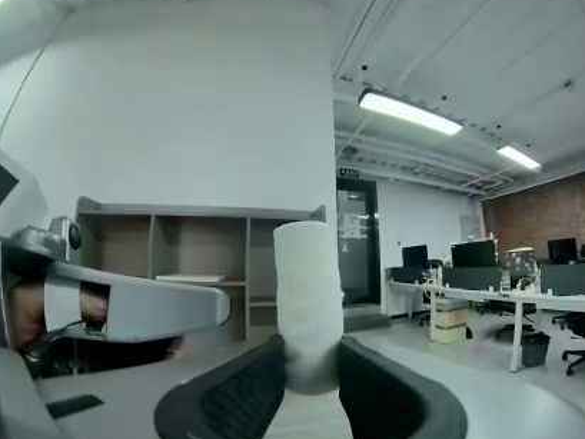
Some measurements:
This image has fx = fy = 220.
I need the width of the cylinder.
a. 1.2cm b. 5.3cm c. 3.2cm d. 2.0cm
c.
